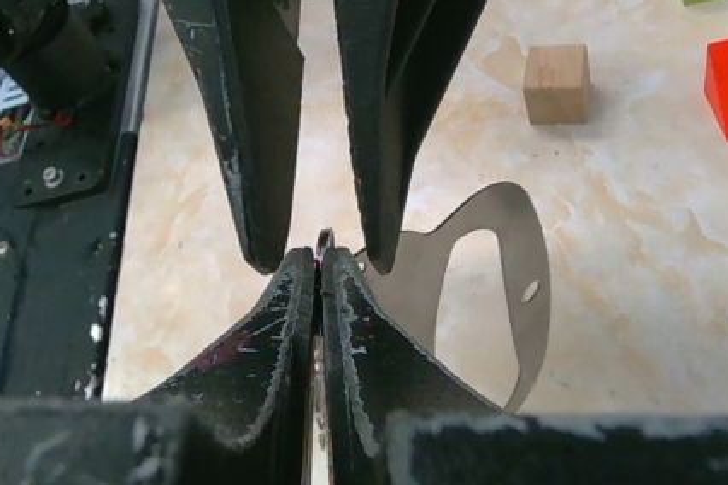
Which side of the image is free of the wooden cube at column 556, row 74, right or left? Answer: left
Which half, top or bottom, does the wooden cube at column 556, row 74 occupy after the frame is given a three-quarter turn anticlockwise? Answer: bottom
